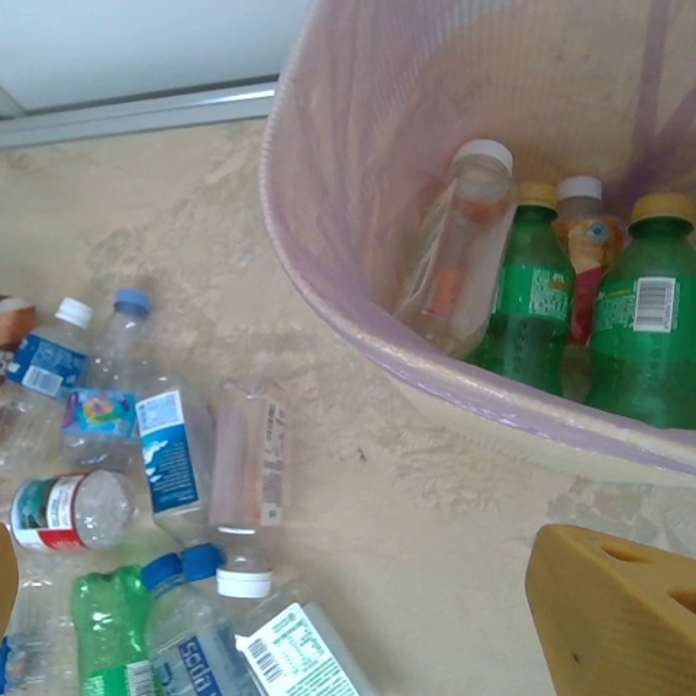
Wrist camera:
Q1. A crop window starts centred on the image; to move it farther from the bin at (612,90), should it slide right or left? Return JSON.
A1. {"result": "left"}

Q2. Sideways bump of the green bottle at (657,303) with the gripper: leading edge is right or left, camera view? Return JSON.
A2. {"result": "right"}

